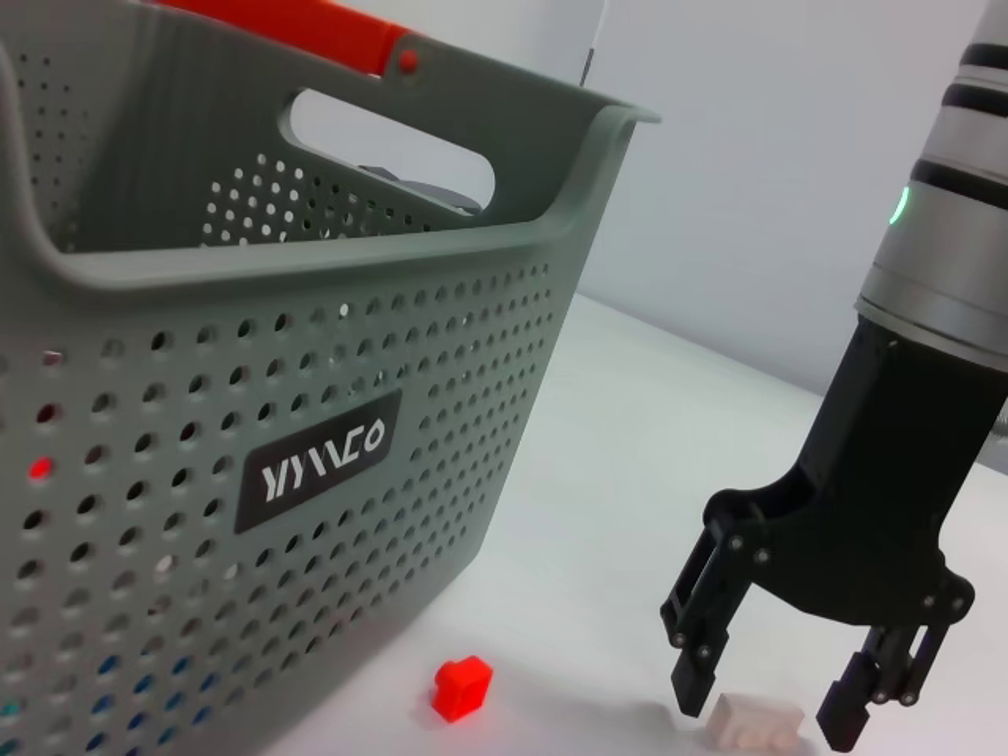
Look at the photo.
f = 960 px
[request] Say the depth of the pale block at (755, 726). A rough figure will do.
[reply] I'd say 34 centimetres.
[request] What's the grasp width for the red block at (460, 687)? A rough figure will do.
[reply] Around 2 centimetres, I'd say.
[request] Which has more distance from the camera: the orange-red bar or the red block at (460, 687)?
[reply] The orange-red bar sits farther back.
